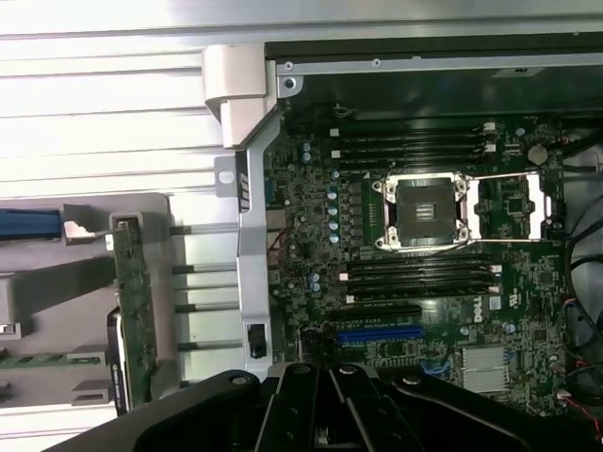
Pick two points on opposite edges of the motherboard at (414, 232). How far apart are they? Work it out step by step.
Actual size ≈ 24.1 cm
Edge pixels: (414, 120), (416, 365)
Size in pixels = sqrt((416 - 414)^2 + (365 - 120)^2) = 245 px
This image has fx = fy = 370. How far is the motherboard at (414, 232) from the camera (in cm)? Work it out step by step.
Depth = focal length * actual size / size in pixels = 370 * 24.1 / 245 = 36.4 cm
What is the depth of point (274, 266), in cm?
34.4
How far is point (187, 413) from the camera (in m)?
0.09
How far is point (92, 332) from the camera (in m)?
0.37
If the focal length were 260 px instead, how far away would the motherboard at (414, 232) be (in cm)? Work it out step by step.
Depth = focal length * actual size / size in pixels = 260 * 24.1 / 245 = 25.6 cm
